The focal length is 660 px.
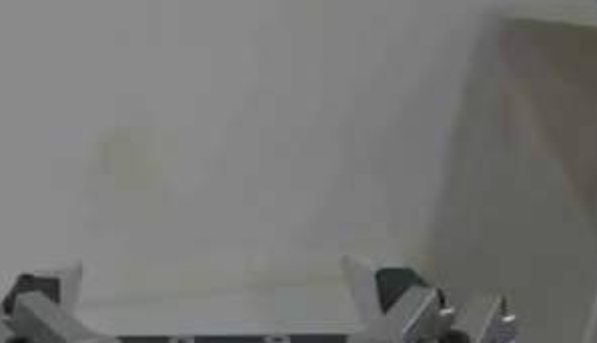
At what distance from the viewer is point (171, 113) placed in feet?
1.889

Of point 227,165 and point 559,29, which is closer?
point 227,165

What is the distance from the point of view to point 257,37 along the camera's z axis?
0.587 m

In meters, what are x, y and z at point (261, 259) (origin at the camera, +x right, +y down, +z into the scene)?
(-0.037, 0.083, 0.639)

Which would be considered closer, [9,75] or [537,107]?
[9,75]

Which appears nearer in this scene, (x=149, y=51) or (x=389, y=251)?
(x=149, y=51)

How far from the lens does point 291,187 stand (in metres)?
0.633

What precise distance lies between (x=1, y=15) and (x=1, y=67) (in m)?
0.043

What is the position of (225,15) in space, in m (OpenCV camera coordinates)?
(-0.065, -0.137, 0.572)

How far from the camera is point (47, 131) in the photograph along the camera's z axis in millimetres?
542

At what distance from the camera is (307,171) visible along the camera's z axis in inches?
24.99

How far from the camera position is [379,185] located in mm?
665

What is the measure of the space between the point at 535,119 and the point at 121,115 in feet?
1.361

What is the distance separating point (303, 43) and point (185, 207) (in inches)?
7.25

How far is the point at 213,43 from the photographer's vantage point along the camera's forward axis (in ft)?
1.883

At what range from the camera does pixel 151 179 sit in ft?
1.915

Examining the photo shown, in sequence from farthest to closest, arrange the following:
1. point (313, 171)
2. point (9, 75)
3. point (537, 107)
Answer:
point (537, 107) > point (313, 171) > point (9, 75)

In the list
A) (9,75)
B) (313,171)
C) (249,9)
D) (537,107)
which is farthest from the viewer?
(537,107)

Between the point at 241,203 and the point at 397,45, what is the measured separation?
0.208 m

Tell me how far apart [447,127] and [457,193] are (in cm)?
7.0

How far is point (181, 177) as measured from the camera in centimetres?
59.3

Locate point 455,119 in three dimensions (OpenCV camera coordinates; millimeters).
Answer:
(150, -52, 676)

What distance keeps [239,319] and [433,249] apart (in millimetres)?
227
